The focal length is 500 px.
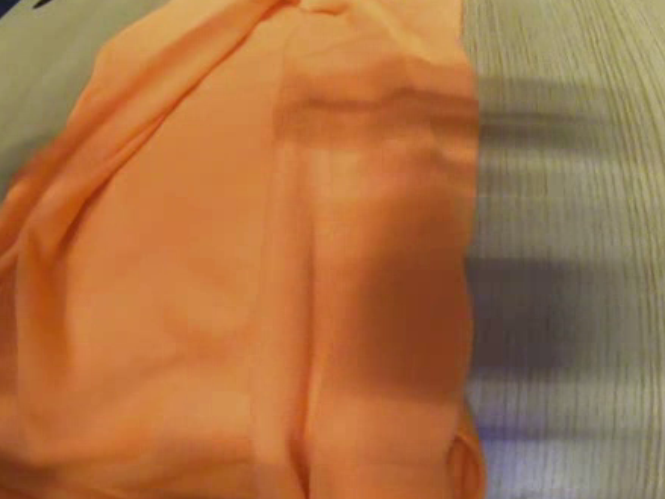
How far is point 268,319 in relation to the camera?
5.94 inches

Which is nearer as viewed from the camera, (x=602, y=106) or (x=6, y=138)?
(x=602, y=106)

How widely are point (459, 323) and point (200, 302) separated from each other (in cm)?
8.8

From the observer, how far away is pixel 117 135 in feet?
0.687

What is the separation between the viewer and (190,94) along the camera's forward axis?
217mm

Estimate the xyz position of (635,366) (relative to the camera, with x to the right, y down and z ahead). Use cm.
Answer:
(9.6, 3.7, 12.8)

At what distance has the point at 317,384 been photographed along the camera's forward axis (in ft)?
0.452

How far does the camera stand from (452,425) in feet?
0.404

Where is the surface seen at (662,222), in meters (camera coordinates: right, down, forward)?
(0.116, -0.019, 0.147)

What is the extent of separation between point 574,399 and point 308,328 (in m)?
0.087

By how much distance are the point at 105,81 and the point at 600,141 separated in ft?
0.781

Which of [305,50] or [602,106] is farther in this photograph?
[305,50]

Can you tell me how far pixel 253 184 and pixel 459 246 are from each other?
81mm

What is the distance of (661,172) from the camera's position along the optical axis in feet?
0.513

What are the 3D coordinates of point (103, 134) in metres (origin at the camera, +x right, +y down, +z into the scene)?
(-0.109, -0.069, 0.212)

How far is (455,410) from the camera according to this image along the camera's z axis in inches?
4.96

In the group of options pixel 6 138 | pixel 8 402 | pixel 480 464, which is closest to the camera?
pixel 480 464

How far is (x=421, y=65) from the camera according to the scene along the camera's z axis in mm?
190

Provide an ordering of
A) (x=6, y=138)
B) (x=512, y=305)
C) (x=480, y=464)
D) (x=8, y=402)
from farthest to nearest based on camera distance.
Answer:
(x=6, y=138)
(x=8, y=402)
(x=512, y=305)
(x=480, y=464)

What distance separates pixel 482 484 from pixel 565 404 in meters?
0.039

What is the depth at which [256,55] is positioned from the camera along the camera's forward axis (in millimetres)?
220

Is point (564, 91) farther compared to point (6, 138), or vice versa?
point (6, 138)

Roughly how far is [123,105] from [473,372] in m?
0.206
